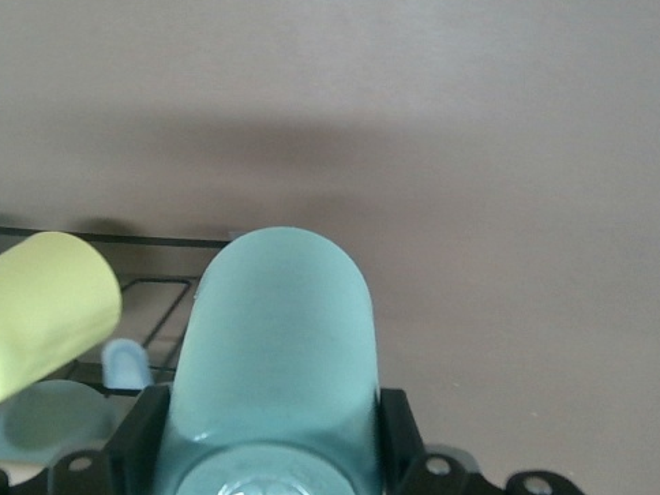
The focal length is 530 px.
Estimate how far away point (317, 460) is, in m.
0.119
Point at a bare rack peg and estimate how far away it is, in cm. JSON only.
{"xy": [122, 363], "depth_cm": 35.2}
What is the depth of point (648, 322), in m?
0.392
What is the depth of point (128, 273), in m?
0.396
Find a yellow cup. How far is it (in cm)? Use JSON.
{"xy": [11, 319], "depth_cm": 24.6}
